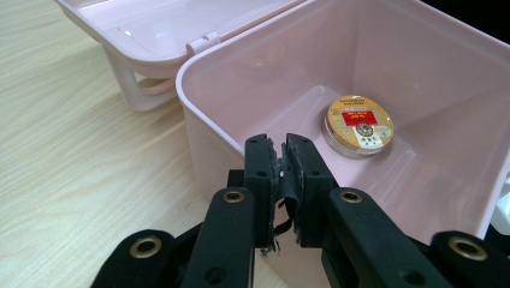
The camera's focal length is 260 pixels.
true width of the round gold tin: 68 mm
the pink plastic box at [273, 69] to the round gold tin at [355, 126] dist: 109 mm
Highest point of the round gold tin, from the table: 27 mm
